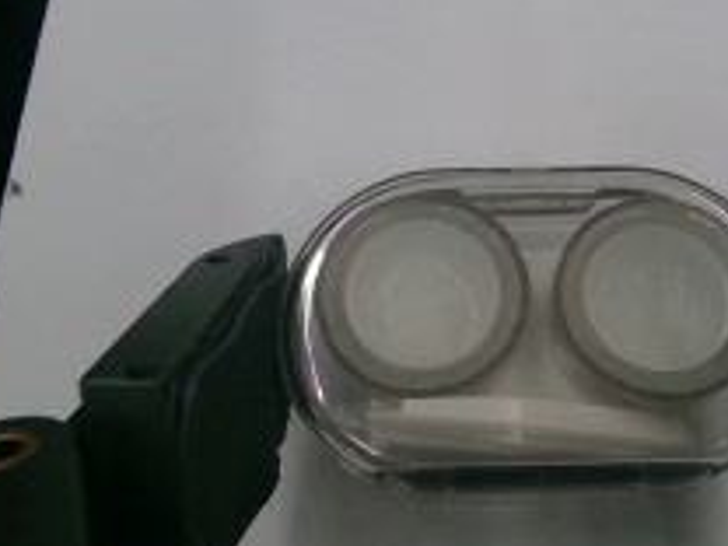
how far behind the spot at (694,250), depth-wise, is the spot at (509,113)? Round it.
Just about 6 centimetres.
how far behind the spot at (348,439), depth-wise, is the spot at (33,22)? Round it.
Just about 18 centimetres.
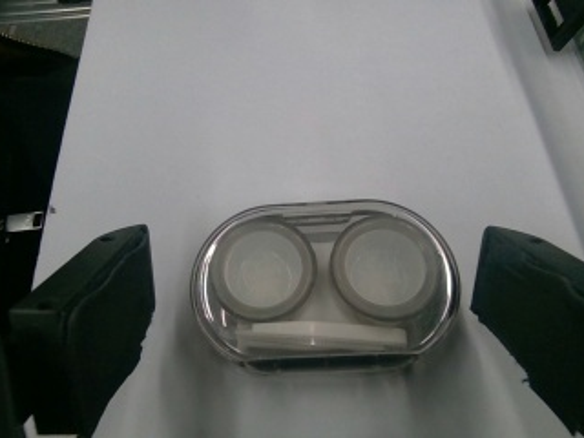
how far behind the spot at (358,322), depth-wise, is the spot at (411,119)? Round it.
Just about 4 centimetres.
